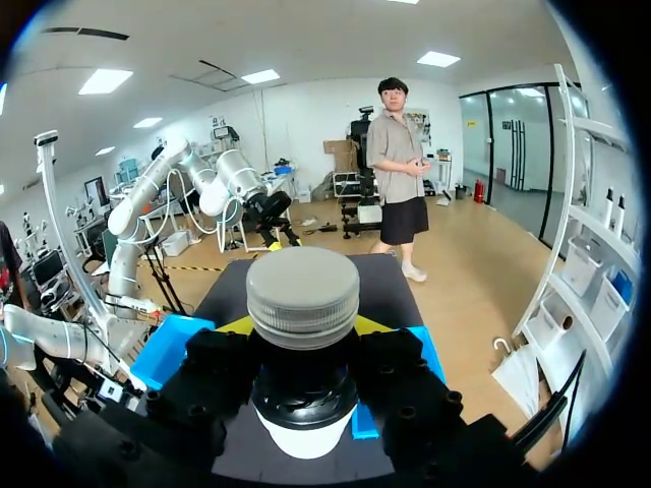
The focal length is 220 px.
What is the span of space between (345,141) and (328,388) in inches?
165.87

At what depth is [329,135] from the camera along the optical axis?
4015 millimetres

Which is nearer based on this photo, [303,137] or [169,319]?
[169,319]

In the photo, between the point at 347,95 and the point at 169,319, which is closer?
the point at 169,319

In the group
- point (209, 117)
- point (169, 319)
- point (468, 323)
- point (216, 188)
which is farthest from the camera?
point (209, 117)

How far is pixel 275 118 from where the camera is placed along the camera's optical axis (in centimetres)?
392.7

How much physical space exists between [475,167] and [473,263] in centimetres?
305.2

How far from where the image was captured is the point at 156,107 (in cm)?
266.6

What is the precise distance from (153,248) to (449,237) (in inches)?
121.15

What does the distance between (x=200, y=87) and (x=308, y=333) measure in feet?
13.755

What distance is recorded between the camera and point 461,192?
353.3cm

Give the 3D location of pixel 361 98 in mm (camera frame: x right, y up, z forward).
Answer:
(984, 2848, 3639)

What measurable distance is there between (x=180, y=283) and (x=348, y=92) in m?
4.396

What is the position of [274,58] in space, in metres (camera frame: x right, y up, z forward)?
(-0.572, 2.628, 2.295)

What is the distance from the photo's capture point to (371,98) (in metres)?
3.616

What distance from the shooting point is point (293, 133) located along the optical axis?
13.254 ft

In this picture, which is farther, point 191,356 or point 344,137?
point 344,137

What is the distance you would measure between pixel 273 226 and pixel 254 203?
7.9 cm

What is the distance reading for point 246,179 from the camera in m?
0.564

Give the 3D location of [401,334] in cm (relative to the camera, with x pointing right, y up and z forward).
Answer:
(3.9, -4.3, 8.3)

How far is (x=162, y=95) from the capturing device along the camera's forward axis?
2288 millimetres

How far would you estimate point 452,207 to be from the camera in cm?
317.0

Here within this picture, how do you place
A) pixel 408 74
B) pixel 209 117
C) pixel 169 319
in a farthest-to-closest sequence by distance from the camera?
pixel 209 117
pixel 408 74
pixel 169 319
